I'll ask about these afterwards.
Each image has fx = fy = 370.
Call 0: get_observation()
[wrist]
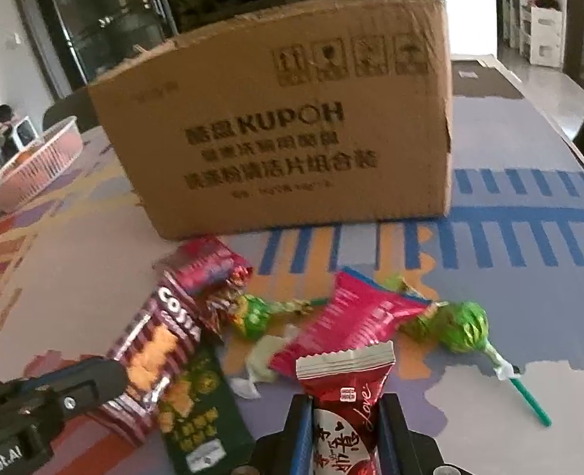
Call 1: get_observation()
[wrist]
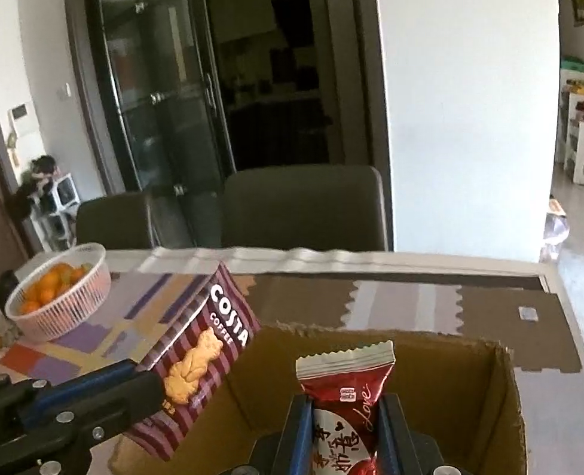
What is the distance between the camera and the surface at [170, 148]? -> 1799 millimetres
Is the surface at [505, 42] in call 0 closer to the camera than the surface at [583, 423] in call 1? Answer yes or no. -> No
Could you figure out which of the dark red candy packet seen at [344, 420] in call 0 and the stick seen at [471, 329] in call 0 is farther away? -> The stick
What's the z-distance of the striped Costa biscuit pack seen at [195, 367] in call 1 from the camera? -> 158 millimetres
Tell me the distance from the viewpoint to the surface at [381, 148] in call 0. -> 214 millimetres
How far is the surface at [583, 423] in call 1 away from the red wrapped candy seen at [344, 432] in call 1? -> 334 millimetres
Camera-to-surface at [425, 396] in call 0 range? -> 156 millimetres
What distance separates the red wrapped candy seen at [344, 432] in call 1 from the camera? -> 103 millimetres
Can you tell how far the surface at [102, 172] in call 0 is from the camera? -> 524 millimetres
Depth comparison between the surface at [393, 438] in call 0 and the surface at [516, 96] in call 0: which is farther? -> The surface at [516, 96] in call 0
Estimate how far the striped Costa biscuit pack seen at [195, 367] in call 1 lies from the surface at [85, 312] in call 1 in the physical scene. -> 574 millimetres
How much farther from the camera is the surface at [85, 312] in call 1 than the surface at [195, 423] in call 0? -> 445 millimetres
